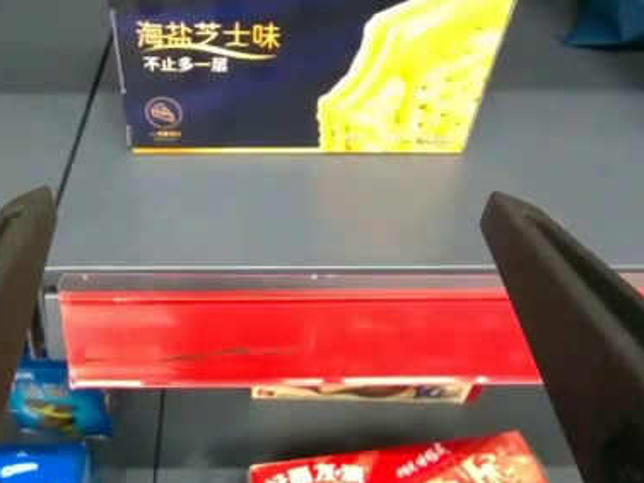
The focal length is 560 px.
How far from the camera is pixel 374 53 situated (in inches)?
10.06

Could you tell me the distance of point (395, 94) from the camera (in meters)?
0.272

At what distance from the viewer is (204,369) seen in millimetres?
231

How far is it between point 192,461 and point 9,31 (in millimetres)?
461

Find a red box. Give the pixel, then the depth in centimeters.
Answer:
(424, 482), 50.1 centimeters

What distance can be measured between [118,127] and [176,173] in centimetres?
5.0

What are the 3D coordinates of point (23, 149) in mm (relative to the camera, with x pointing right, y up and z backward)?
(-149, 46, -261)

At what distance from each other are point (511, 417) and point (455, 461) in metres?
0.193

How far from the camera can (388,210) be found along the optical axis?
0.262m

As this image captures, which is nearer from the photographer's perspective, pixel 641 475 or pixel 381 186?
pixel 641 475

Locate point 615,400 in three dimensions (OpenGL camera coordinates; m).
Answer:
(0.043, -0.023, -0.091)

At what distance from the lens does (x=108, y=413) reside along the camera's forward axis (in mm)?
581

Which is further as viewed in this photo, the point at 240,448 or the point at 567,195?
the point at 240,448

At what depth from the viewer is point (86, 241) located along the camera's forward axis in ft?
0.734

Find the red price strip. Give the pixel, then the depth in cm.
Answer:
[373, 337], 23.7 cm

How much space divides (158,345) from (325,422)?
1.508 ft

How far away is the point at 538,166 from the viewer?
299 millimetres

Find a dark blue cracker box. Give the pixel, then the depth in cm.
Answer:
[313,38], 24.6 cm

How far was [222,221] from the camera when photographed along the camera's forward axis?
24.4 cm

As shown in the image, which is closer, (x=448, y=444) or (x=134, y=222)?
(x=134, y=222)
